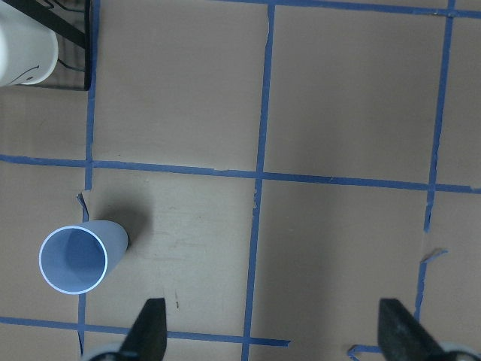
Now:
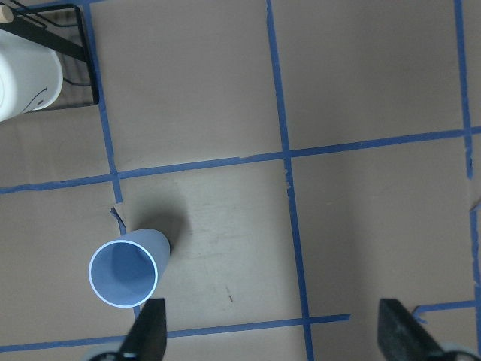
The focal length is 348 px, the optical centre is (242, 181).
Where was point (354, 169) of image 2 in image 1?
[320, 202]
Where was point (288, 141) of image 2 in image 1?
[264, 162]
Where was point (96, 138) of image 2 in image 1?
[79, 122]
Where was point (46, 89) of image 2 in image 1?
[38, 66]
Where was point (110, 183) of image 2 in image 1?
[83, 169]
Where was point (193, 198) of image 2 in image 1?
[161, 200]
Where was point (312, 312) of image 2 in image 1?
[253, 332]
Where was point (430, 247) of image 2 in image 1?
[378, 291]
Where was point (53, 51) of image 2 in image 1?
[54, 32]
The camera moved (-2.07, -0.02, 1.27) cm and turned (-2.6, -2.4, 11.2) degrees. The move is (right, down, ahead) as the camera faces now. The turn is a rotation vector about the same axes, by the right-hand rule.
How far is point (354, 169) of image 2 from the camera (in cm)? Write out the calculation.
Match in image 1: (320, 202)
Lens distortion: small
With the camera's turn undone = (320, 202) rotated by (2.6, 2.4, -11.2) degrees = (336, 169)
Shift in x = 336 - 354 = -18 px
Pixels from centre = 336 - 242 = 94 px
Depth = (focal length × move right - pixels from centre × move ahead) / shift = (348 × (-2.07) - 94 × 1.27) / (-18) = (-720.36 - 119.38) / (-18) = -839.74 / (-18) = 46.7 cm
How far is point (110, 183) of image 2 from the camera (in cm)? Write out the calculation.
Match in image 1: (83, 169)
Lens distortion: small
With the camera's turn undone = (83, 169) rotated by (2.6, 2.4, -11.2) degrees = (99, 183)
Shift in x = 99 - 110 = -11 px
Pixels from centre = 99 - 242 = -143 px
Depth = (focal length × move right - pixels from centre × move ahead) / shift = (348 × (-2.07) - (-143) × 1.27) / (-11) = (-720.36 - (-181.61)) / (-11) = -538.75 / (-11) = 49.0 cm
